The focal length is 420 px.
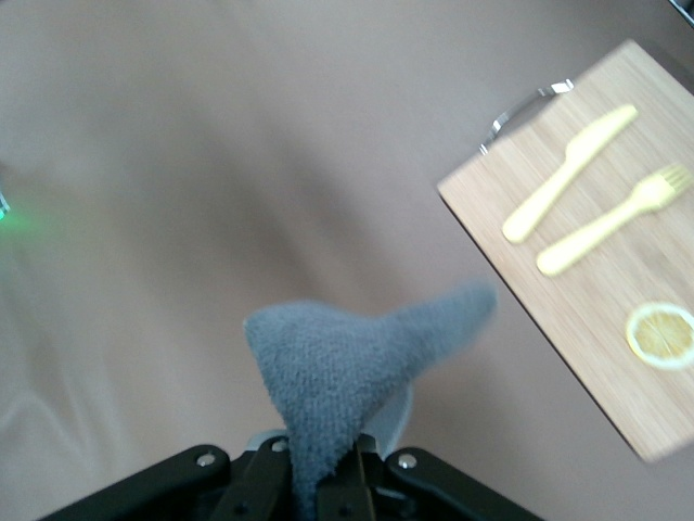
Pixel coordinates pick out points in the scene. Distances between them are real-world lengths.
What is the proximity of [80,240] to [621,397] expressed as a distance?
73.7 centimetres

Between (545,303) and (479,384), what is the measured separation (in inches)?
4.30

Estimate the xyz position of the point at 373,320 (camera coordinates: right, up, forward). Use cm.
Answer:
(0.9, -2.1, 15.1)

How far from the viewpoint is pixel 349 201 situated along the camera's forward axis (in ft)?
1.662

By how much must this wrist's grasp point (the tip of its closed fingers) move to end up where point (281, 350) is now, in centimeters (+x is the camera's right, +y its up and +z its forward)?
(-1.1, 3.1, -2.8)

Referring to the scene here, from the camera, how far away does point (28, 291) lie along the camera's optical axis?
2.210 feet

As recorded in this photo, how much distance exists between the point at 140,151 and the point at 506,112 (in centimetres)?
50.9

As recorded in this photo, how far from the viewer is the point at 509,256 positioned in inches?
17.12

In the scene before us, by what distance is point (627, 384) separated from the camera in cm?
39.3

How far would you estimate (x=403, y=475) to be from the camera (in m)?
0.104

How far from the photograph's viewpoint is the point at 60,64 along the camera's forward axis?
0.691 meters

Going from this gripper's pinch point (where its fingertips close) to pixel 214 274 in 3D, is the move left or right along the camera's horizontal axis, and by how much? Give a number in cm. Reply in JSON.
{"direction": "left", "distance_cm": 17.0}

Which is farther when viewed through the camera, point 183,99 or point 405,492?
point 183,99

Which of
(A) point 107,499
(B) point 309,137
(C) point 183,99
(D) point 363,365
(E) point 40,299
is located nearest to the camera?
(A) point 107,499

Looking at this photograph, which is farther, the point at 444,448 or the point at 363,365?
the point at 444,448

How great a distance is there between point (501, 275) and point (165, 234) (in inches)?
17.70

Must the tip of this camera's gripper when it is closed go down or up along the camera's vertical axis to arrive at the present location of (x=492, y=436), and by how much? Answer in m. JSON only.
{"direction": "down", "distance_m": 0.123}

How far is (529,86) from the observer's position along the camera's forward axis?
450 millimetres

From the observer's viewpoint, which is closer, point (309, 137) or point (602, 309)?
point (602, 309)

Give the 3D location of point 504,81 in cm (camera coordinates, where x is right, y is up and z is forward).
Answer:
(17.1, 19.9, 45.9)

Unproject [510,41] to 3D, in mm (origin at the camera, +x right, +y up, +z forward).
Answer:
(178, 244, 461)

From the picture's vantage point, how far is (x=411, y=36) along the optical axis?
498 millimetres

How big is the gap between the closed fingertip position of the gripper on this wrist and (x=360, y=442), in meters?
0.043

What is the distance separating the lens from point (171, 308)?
0.578 meters

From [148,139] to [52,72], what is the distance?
25.3 centimetres

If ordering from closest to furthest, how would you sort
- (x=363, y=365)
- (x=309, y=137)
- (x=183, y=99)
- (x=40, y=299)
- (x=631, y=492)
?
1. (x=363, y=365)
2. (x=631, y=492)
3. (x=309, y=137)
4. (x=183, y=99)
5. (x=40, y=299)
